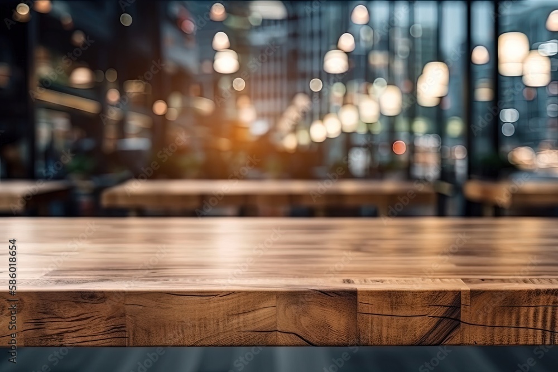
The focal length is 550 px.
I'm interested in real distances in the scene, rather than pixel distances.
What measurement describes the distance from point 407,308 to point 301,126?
1374cm

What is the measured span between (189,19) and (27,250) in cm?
1132

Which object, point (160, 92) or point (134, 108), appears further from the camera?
point (134, 108)

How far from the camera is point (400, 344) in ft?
2.45

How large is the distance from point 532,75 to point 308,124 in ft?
38.4

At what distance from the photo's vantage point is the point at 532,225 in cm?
147

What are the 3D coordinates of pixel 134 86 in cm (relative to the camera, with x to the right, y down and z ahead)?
(-280, -192, 1073)

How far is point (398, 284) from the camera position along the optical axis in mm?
747

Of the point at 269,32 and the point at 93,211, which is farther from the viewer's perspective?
the point at 269,32

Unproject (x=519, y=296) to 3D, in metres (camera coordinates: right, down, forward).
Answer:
(0.32, 0.15, 0.74)

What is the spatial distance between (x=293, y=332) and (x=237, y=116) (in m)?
12.0

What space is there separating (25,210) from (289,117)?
8.74 meters

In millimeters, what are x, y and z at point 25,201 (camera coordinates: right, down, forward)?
(-1208, 72, 2641)

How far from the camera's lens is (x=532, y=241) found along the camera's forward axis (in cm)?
117

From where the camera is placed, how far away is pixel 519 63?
4246 mm

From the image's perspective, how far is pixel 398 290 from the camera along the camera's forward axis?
73 cm

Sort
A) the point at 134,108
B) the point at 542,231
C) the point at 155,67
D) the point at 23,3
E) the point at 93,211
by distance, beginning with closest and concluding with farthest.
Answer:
the point at 542,231, the point at 93,211, the point at 23,3, the point at 155,67, the point at 134,108

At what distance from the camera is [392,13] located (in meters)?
9.62

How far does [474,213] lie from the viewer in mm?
4445

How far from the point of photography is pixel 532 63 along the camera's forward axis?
16.2ft

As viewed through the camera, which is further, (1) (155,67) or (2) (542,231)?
(1) (155,67)

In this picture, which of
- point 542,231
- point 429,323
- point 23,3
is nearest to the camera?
point 429,323

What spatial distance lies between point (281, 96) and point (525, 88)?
840 cm
